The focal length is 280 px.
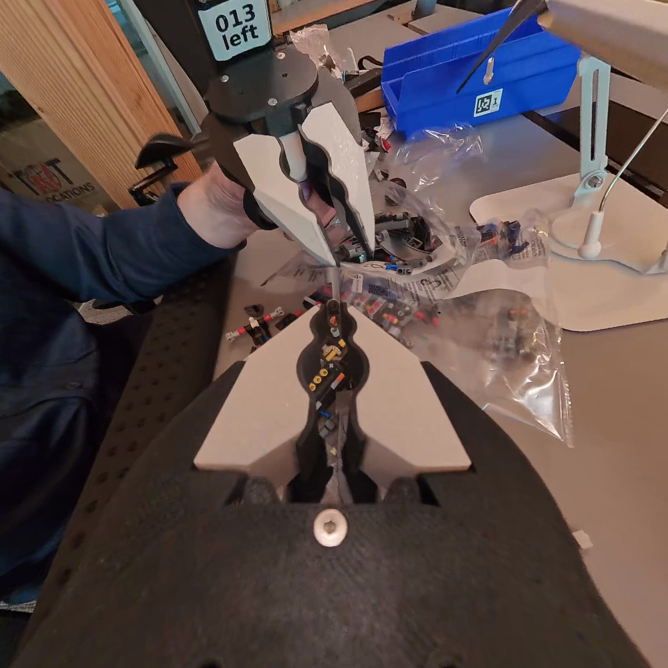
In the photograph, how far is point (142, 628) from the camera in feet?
0.128

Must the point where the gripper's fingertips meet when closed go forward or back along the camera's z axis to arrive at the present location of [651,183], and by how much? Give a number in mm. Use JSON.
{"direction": "forward", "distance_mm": 170}

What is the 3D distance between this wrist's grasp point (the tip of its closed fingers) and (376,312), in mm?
116

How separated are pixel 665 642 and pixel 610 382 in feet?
0.472

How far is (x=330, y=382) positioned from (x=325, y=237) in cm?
12.8

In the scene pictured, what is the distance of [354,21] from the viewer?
141.6 centimetres

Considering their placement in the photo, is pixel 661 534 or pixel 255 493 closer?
pixel 255 493

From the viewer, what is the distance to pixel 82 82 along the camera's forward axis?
51.9 centimetres

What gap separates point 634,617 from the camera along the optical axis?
145mm

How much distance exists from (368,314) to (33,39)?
29.55 inches

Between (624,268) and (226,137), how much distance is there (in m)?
0.353

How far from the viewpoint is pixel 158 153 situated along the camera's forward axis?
559mm

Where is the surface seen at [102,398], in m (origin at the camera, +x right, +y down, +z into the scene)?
(-0.272, 0.075, 0.329)

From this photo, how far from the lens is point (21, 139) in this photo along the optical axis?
6.481ft

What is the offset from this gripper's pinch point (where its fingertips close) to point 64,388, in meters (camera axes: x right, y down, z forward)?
(-0.292, 0.073, 0.151)

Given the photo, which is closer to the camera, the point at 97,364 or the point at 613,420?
the point at 613,420

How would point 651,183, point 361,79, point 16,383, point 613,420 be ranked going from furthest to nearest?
point 361,79 → point 651,183 → point 16,383 → point 613,420

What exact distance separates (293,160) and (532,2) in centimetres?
30.6

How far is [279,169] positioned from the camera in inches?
6.35

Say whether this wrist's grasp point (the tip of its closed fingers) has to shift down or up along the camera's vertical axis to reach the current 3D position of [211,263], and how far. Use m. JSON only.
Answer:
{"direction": "up", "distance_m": 0.079}

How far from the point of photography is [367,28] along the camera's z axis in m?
1.169

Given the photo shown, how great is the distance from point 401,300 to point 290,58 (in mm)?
192

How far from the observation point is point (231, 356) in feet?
1.031

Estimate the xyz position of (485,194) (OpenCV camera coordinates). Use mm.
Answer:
(204, -188, 379)

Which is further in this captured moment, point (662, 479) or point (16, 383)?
point (16, 383)

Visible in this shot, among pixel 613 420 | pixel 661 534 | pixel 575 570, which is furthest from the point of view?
pixel 613 420

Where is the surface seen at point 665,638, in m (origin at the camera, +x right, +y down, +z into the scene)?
(0.164, 0.151, 0.139)
